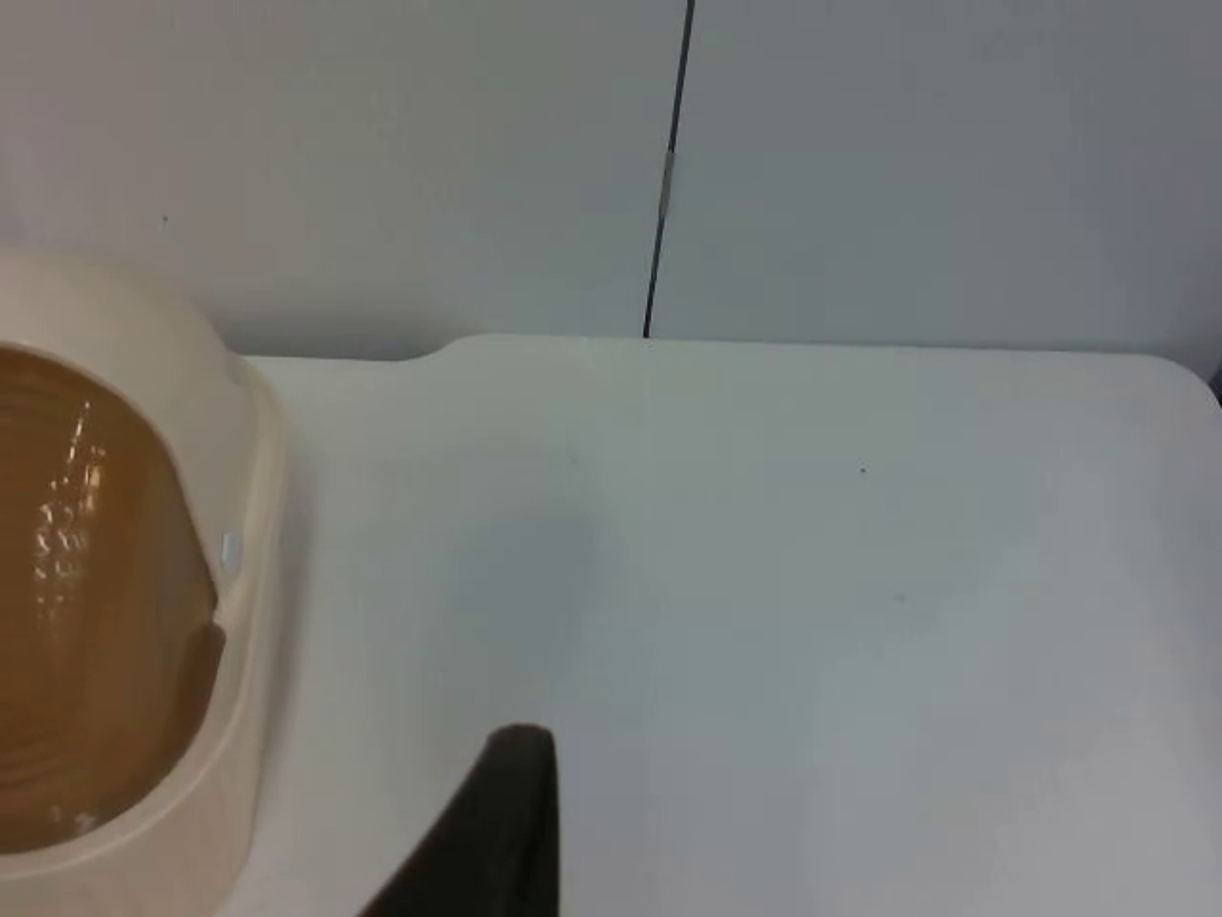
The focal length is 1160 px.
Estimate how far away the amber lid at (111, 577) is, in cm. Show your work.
True size ≈ 14.0 cm
Opposite edges: (111, 392), (111, 818)
Apparent size = 818 − 392 = 426 px
Depth = focal length × true size ÷ apparent size = 1160 × 14.0 ÷ 426 = 38.1 cm
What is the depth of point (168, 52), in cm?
59.2
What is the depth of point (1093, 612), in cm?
63.7
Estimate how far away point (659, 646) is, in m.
0.601
